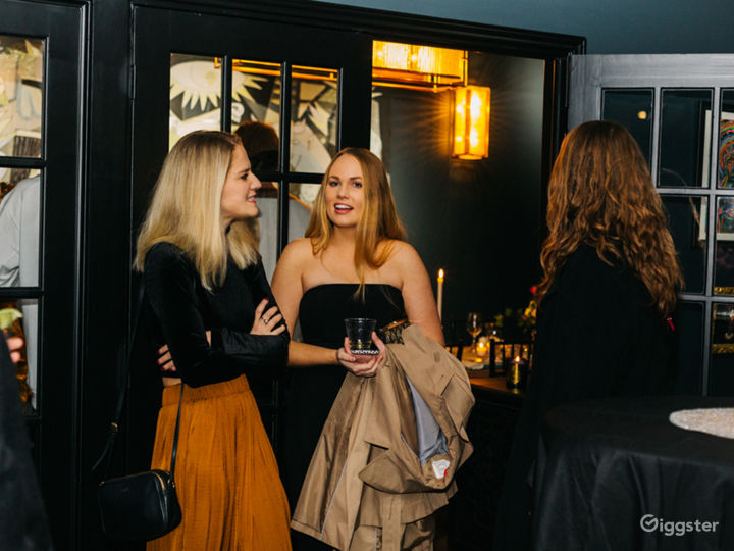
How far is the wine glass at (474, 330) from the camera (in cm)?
495.3
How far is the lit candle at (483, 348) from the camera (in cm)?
469.9
